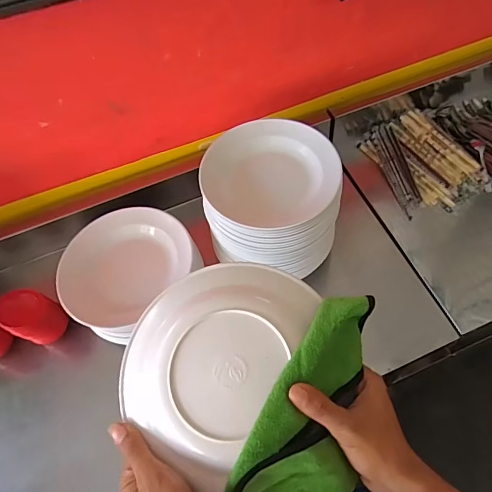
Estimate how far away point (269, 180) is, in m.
0.626
